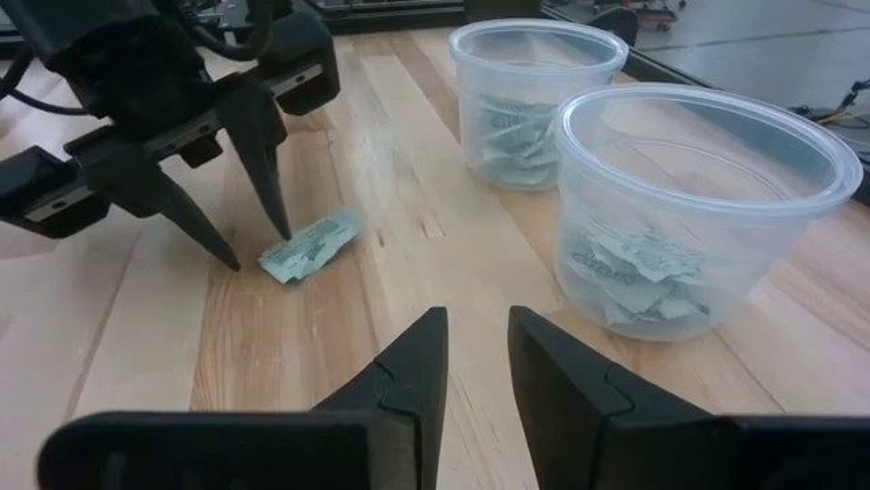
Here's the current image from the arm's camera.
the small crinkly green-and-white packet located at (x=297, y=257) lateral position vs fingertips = 87 millimetres to the left
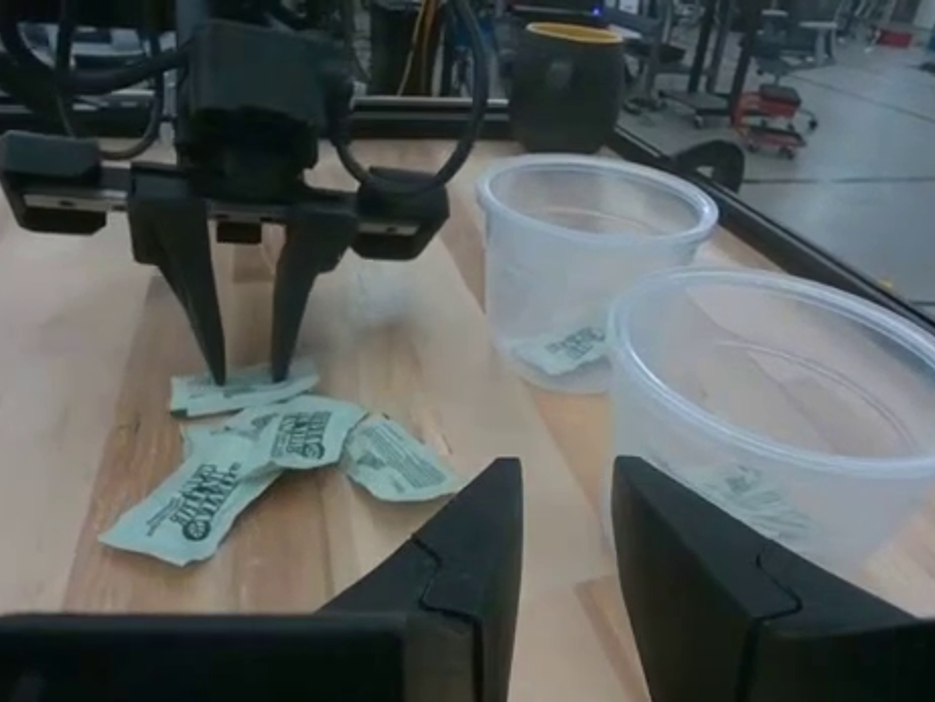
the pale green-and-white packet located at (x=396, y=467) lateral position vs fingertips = 53 millimetres to the left
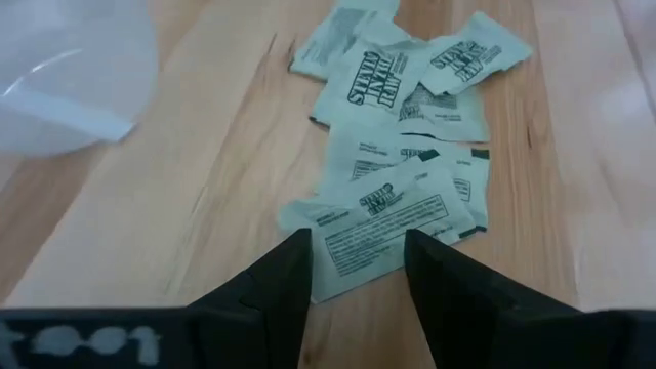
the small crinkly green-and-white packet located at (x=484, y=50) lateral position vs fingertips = 60 millimetres to the right
